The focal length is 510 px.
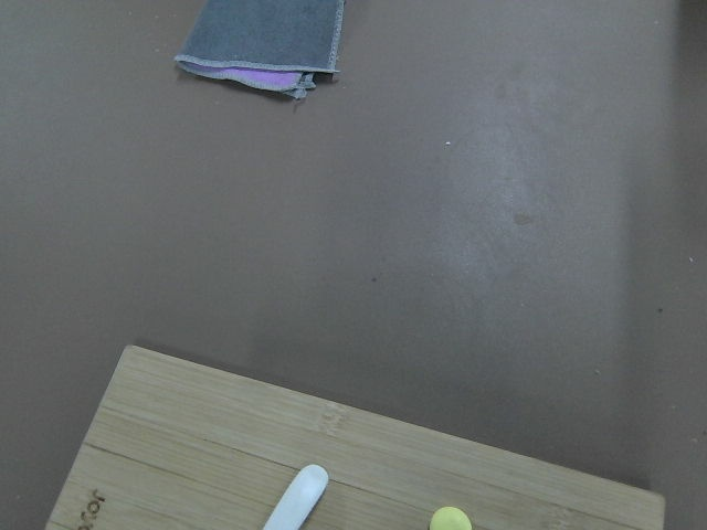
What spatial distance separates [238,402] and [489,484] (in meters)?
0.154

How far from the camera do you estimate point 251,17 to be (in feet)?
1.450

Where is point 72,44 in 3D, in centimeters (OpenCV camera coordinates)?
(-25.7, -19.9, 46.2)

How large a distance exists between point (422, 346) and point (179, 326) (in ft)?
0.548

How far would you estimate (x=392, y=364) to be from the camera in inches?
13.03

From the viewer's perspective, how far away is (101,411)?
319 millimetres

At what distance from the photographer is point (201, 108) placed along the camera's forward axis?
422mm

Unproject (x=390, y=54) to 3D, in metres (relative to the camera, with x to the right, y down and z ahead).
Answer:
(0.030, -0.174, 0.426)

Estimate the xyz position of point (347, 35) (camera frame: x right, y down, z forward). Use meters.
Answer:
(-0.006, -0.195, 0.438)

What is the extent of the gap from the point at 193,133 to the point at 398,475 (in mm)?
300

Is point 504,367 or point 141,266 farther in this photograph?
point 141,266

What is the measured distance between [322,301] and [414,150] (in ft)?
0.450

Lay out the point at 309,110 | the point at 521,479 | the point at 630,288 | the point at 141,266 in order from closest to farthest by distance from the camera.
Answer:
the point at 521,479, the point at 630,288, the point at 141,266, the point at 309,110

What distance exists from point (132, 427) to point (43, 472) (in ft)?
0.229

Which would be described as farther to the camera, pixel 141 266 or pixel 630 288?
pixel 141 266

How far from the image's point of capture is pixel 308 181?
38.8cm

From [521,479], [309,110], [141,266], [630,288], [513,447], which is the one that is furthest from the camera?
[309,110]

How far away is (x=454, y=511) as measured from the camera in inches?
10.83

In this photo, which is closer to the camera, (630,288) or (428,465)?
(428,465)

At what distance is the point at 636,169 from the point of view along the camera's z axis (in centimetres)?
36.9

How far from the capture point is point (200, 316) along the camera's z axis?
355mm

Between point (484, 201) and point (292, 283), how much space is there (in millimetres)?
150

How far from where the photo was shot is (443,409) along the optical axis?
31.8 cm
